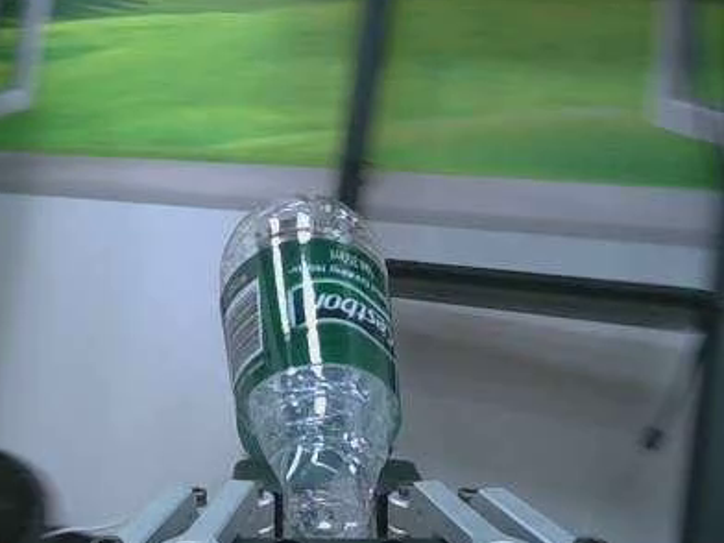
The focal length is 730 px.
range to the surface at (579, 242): 114.4 centimeters
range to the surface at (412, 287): 96.6 centimeters
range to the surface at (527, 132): 118.8 centimeters
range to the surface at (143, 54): 140.3 centimeters
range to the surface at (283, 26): 133.0 centimeters
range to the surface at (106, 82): 141.7 centimeters
